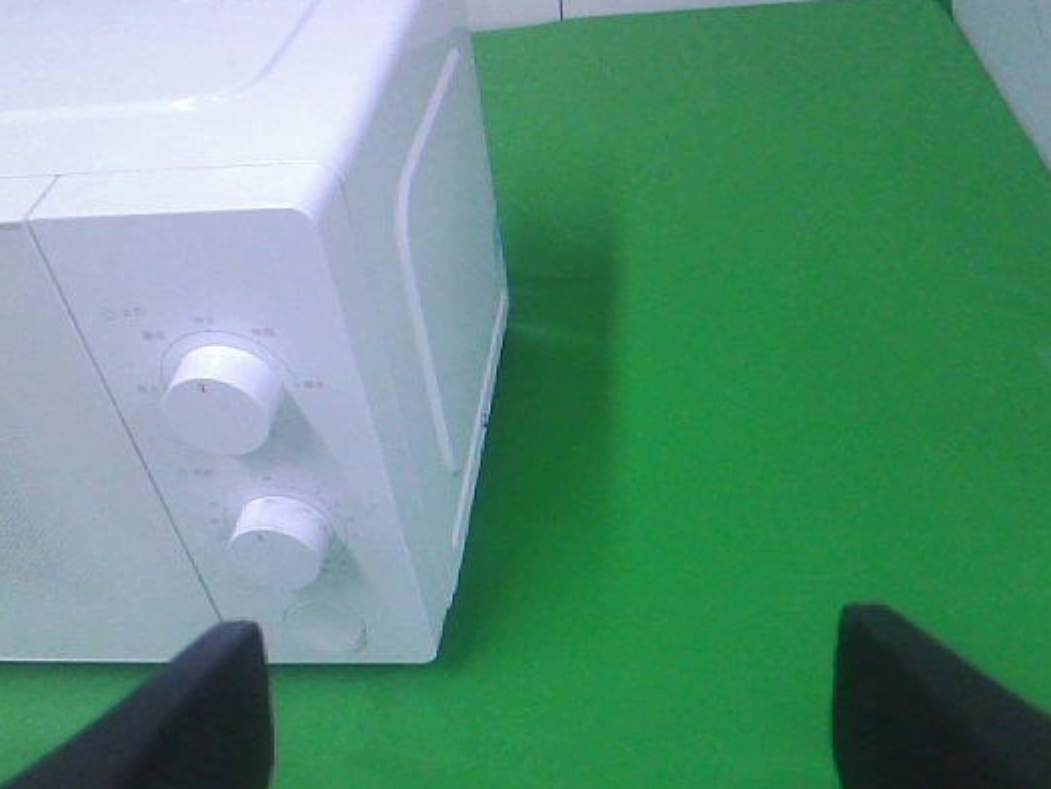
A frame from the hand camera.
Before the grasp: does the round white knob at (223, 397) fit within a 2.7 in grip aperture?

Yes.

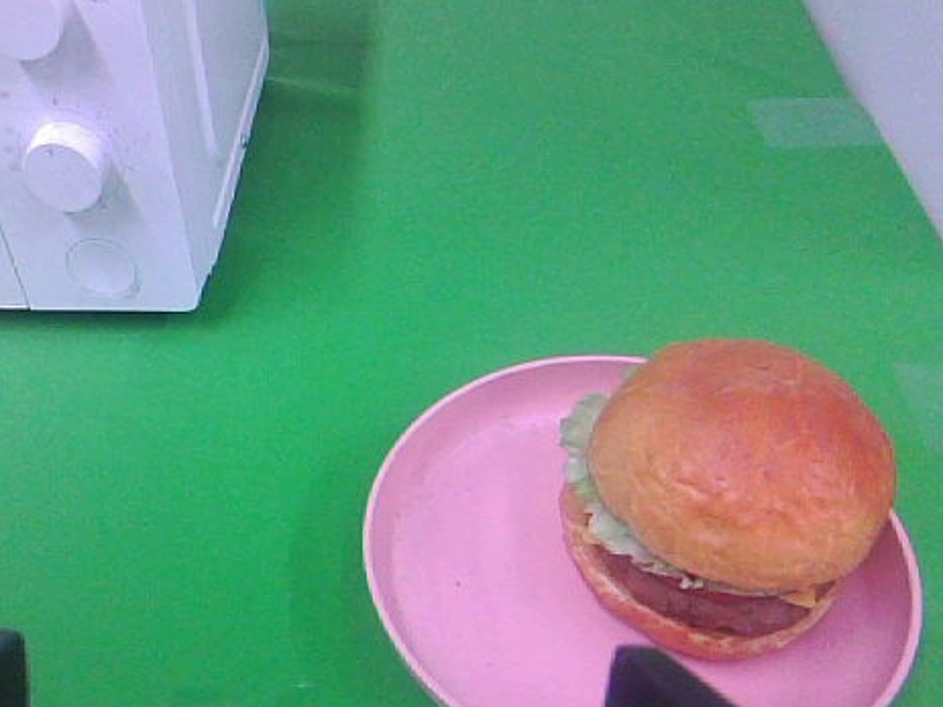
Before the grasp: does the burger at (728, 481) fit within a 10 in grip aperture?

Yes.

